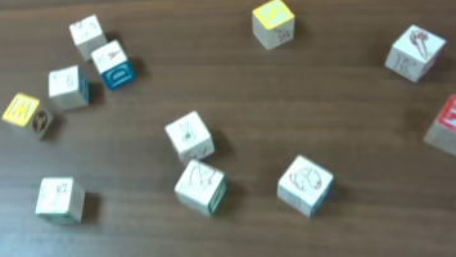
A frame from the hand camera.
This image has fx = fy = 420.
The pale cube at (189,134) wider than 7 centimeters?
[1] Yes
[2] No
=> 2
Ignoring horizontal offset, is the small white wooden letter cube at (306,181) down or up from the pale cube at (189,134) in the frame?
[1] up
[2] down
=> 2
Relative to the small white wooden letter cube at (306,181), tell me if the pale cube at (189,134) is right or left in the image.
[1] right
[2] left
=> 2
Is the small white wooden letter cube at (306,181) too wide to go between the gripper's fingers at their full opening of 6 centimeters?
[1] No
[2] Yes
=> 1
